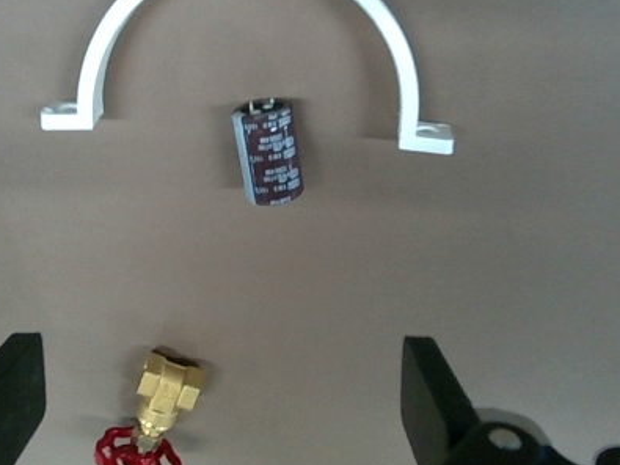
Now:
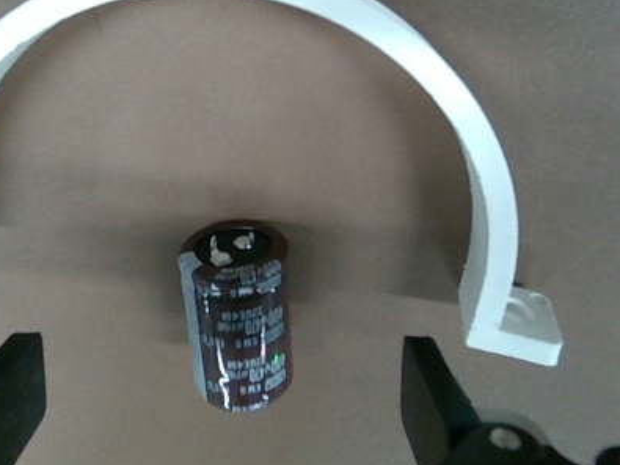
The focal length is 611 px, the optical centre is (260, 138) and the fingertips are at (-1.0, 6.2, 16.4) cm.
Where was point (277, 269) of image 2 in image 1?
[288, 112]
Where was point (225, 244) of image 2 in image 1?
[257, 106]
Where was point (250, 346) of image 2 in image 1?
[277, 159]
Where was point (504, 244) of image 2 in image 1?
[408, 85]
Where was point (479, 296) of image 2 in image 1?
[400, 117]
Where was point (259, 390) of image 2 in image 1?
[285, 189]
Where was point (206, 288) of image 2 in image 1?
[249, 125]
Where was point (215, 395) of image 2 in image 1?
[260, 195]
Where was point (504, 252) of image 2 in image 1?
[411, 92]
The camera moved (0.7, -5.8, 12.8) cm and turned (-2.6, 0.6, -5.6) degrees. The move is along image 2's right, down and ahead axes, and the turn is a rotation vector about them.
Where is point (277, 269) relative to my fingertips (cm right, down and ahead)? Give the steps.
In image 1: (288, 112)
Lens distortion: small
Corrected for the turn = (288, 112) rotated by (2.6, -0.6, 5.6) degrees = (285, 87)
Parallax in y = 87 − 269 = -182 px
Pixels from centre = 87 − 138 = -51 px
Depth = (focal length × move down − pixels from centre × move ahead) / parallax = (611 × (-5.8) − (-51) × 12.8) / (-182) = (-3543.8 − (-652.8)) / (-182) = -2891 / (-182) = 15.9 cm
Right of the camera = (x − centre x) × depth / focal length = (277 − 260) × 15.9 / 611 = 0.4 cm
Down from the camera = (y − centre y) × depth / focal length = (269 − 138) × 15.9 / 611 = 3.4 cm
Offset = (right, down, depth) − fingertips = (0.4, 3.4, 15.9) − (-1.0, 6.2, 16.4) = (1.4, -2.8, -0.5) cm
Is that point where the fingertips would close? no
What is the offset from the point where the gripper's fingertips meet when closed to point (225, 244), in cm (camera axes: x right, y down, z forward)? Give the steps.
In image 1: (257, 106)
Lens distortion: small
Corrected for the turn = (257, 106) rotated by (2.6, -0.6, 5.6) degrees = (255, 78)
Parallax in y = 78 − 244 = -166 px
Pixels from centre = 78 − 138 = -60 px
Depth = (focal length × move down − pixels from centre × move ahead) / parallax = (611 × (-5.8) − (-60) × 12.8) / (-166) = (-3543.8 − (-768)) / (-166) = -2775.8 / (-166) = 16.7 cm
Right of the camera = (x − centre x) × depth / focal length = (225 − 260) × 16.7 / 611 = -1.0 cm
Down from the camera = (y − centre y) × depth / focal length = (244 − 138) × 16.7 / 611 = 2.9 cm
Offset = (right, down, depth) − fingertips = (-1.0, 2.9, 16.7) − (-1.0, 6.2, 16.4) = (0.0, -3.3, 0.3) cm
Is that point where the fingertips would close? no
